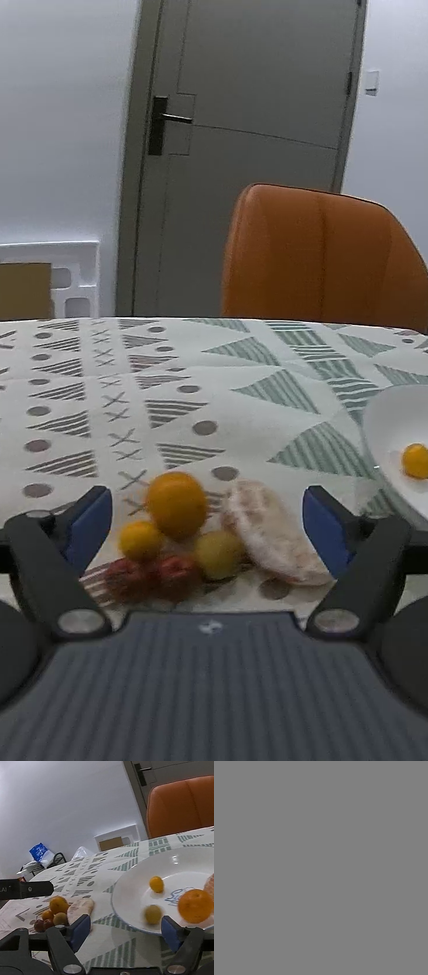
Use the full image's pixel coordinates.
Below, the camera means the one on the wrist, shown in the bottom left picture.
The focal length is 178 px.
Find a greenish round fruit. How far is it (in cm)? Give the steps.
Location: (153, 914)
Opposite edges: (142, 915), (162, 915)
Size in pixels = 162 - 142 = 20 px
Physical size ≈ 2.6 cm
Depth = focal length * physical size / size in pixels = 178 * 2.6 / 20 = 23.1 cm
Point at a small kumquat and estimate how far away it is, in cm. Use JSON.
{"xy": [157, 883], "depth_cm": 27.6}
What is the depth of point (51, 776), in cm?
157.4
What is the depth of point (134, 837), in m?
1.768
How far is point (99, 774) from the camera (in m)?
1.522
